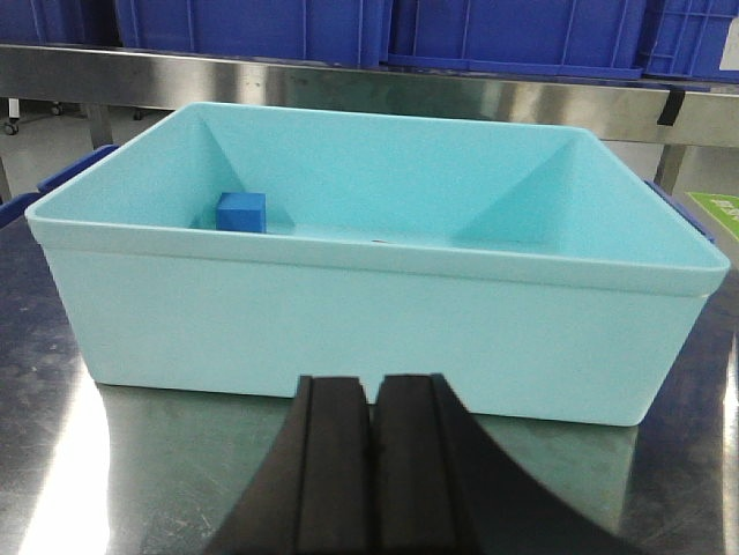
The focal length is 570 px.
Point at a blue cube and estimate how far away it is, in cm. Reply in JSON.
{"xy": [239, 213], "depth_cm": 43.8}
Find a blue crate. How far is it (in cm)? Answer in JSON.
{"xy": [545, 37], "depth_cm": 80.7}
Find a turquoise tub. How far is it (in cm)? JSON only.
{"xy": [499, 257], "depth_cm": 25.3}
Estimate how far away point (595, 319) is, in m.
0.268
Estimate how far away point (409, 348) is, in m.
0.284
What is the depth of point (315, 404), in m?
0.098
